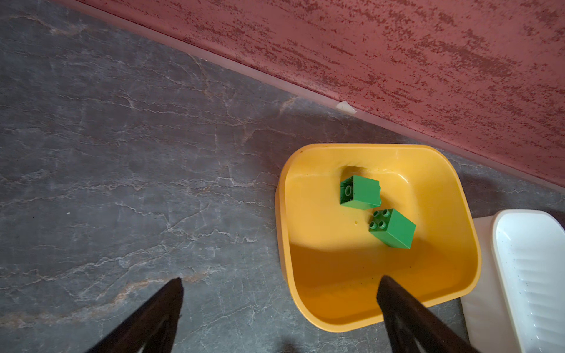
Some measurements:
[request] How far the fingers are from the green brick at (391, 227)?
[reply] 20.5 centimeters
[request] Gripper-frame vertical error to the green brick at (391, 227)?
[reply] 7.6 centimeters down
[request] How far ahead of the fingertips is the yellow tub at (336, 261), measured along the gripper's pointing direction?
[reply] 11.5 centimeters
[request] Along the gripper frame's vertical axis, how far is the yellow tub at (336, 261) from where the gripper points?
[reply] 11.4 centimeters down
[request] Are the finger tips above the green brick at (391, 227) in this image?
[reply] No
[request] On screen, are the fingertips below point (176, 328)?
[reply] No
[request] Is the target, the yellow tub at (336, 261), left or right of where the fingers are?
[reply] Right
